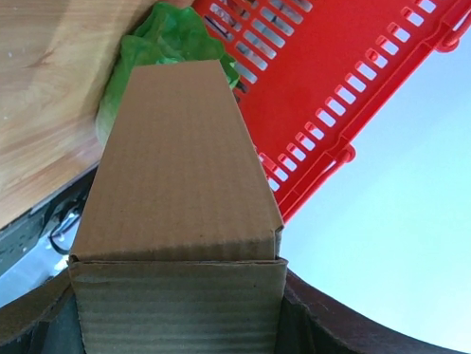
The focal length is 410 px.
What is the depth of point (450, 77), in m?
0.684
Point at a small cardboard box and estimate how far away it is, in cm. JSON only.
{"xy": [179, 268], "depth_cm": 9.4}
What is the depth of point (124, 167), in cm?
12.7
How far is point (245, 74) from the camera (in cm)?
47.6
